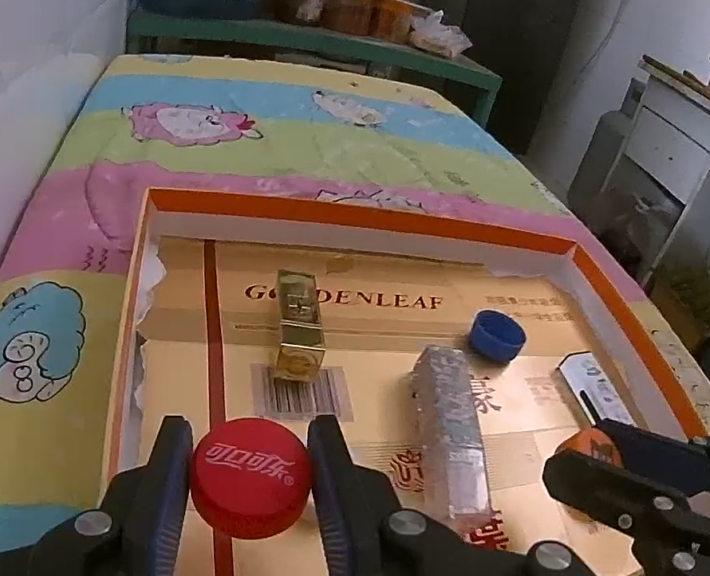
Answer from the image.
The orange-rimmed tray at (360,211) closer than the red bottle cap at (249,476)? no
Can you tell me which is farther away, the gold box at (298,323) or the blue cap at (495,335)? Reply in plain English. Of the pair the gold box at (298,323) and the blue cap at (495,335), the one farther out is the blue cap.
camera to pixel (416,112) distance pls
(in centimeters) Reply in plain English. Looking through the camera, pixel (416,112) is about 60.2 cm away.
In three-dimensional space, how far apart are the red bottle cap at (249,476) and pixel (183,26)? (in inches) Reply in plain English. The estimated distance from pixel (183,26) to the red bottle cap at (249,476) is 35.8 in.
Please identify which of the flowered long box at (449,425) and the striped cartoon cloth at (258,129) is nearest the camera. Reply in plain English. Checking the flowered long box at (449,425) against the striped cartoon cloth at (258,129), the one with less depth is the flowered long box.
